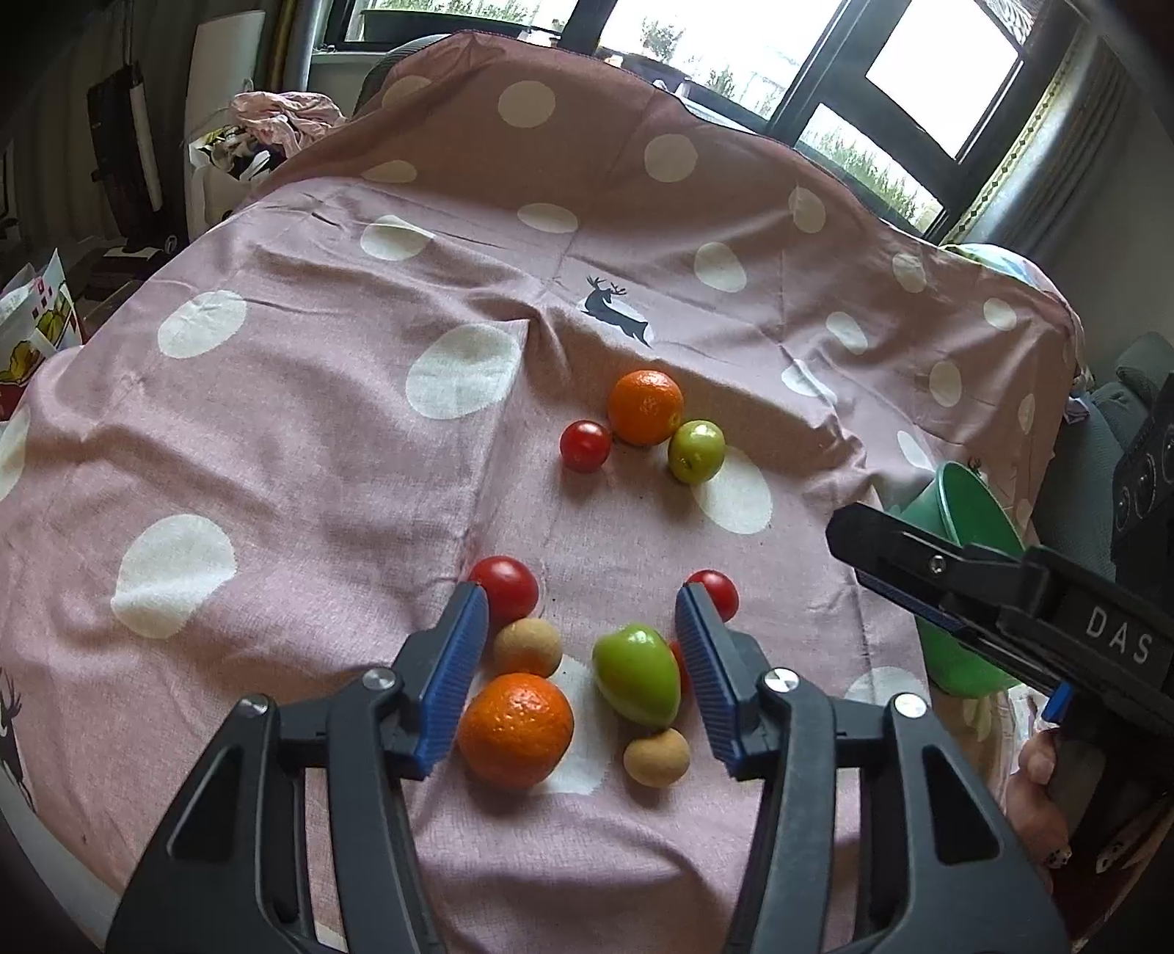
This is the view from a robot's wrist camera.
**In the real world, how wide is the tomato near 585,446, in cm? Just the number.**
2.7

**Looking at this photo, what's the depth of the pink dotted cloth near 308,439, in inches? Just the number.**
7.5

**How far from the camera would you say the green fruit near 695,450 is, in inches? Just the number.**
9.8

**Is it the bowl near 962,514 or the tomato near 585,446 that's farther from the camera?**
bowl

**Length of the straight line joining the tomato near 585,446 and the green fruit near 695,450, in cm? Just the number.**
6.4

